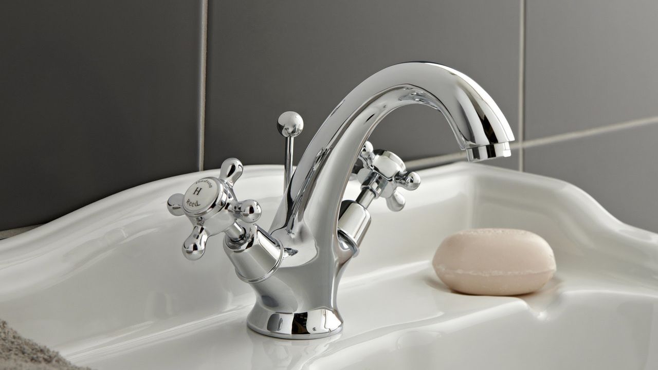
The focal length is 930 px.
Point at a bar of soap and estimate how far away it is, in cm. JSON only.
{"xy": [494, 261], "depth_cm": 61.3}
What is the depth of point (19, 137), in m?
0.525
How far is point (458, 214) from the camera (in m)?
0.743
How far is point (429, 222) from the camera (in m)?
0.712
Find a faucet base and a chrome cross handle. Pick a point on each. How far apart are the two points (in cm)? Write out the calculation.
Faucet base: at (295, 323), depth ~ 53.8 cm
Chrome cross handle: at (371, 189), depth ~ 56.8 cm
Offset across the image ~ 9.0 cm
Depth offset = 56.8 - 53.8 = 3.0 cm
Straight-line distance = sqrt(offset across the image**2 + depth offset**2) = sqrt(9.0**2 + 3.0**2) = 9.5 cm
